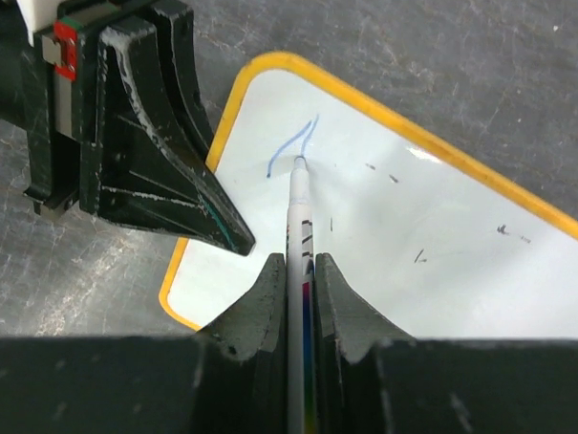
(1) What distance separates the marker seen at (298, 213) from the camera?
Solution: Somewhere near 6.2 inches.
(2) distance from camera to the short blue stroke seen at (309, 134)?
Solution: The short blue stroke seen at (309, 134) sits about 6.8 inches away.
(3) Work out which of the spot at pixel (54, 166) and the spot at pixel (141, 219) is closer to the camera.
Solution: It looks like the spot at pixel (54, 166) is nearer.
